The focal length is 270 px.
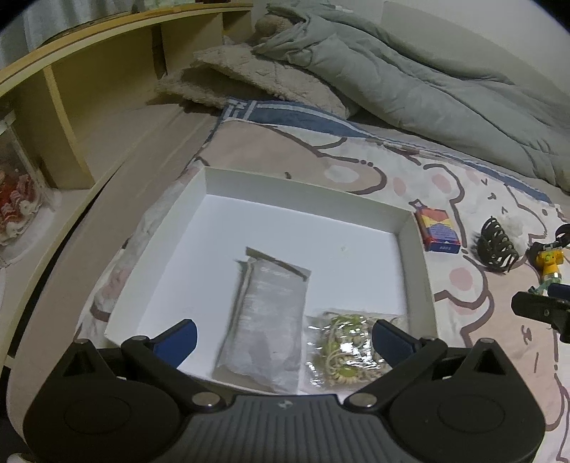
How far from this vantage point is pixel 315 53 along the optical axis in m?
0.48

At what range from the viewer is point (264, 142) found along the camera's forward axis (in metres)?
0.48

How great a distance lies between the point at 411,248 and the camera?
1.110 ft

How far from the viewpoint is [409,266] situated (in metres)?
0.33

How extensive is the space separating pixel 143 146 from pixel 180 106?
19.6cm

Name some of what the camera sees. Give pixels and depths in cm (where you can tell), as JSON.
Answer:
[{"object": "white shallow box", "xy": [417, 249], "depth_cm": 32.2}, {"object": "colourful card box", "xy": [438, 232], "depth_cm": 37.8}, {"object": "wooden headboard shelf", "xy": [89, 89], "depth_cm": 46.7}, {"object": "yellow flashlight", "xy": [549, 264]}, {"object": "grey foil pouch", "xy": [267, 317], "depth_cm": 25.8}]

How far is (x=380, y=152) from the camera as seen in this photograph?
1.632ft

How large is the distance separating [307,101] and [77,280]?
0.58 metres

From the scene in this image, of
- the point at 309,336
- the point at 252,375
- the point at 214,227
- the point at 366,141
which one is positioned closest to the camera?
the point at 252,375

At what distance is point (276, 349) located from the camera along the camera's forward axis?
0.783 feet

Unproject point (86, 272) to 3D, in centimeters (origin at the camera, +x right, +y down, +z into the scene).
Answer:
(-28.7, 1.8, 30.6)

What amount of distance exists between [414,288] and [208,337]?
25.1cm

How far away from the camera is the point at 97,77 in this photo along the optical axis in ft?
1.55

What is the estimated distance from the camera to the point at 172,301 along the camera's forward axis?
0.28 metres

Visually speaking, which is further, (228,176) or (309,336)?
(228,176)

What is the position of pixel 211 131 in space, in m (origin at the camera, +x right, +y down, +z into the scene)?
(-0.167, -0.294, 0.542)

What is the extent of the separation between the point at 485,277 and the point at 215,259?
1.342 ft

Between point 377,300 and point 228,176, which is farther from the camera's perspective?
point 228,176
